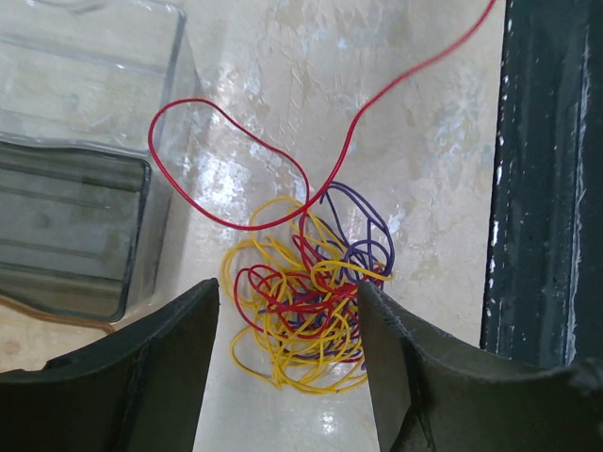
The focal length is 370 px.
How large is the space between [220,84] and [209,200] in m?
0.080

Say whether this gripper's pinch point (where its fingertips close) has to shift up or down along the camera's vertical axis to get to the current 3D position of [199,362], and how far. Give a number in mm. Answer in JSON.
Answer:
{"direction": "down", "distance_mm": 20}

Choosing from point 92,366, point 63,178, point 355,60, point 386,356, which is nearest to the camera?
point 92,366

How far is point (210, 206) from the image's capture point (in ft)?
0.802

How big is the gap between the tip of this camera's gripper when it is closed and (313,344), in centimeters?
8.4

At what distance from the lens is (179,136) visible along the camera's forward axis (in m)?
0.245

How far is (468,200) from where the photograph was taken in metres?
0.267

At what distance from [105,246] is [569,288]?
32.5 centimetres

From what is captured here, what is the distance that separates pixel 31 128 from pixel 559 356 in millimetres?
394

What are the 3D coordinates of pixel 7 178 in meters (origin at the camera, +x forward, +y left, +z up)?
(0.230, 0.190, 0.032)

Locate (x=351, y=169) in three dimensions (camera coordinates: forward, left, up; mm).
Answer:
(257, -31, 42)

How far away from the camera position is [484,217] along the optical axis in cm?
26.8

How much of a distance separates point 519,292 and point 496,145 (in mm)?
109

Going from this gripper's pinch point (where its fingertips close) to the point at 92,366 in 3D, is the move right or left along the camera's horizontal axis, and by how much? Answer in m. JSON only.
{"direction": "left", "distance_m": 0.032}

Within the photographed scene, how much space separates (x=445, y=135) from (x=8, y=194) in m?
0.295

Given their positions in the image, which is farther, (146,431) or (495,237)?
(495,237)

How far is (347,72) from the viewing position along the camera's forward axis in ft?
0.853

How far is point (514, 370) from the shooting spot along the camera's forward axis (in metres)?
0.064

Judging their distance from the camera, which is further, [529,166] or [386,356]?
[529,166]

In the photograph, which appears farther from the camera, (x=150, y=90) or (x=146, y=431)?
(x=150, y=90)

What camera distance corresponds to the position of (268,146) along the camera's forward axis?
251mm

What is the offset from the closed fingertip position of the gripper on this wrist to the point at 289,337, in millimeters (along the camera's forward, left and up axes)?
(70, 2, -40)

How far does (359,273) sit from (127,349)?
178 millimetres

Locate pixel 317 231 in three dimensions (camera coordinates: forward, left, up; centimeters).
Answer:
(25.0, -0.7, -0.1)

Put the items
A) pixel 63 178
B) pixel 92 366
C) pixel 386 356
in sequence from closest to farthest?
pixel 92 366, pixel 386 356, pixel 63 178

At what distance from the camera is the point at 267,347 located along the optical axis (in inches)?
9.12

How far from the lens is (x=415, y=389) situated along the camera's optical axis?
76 millimetres
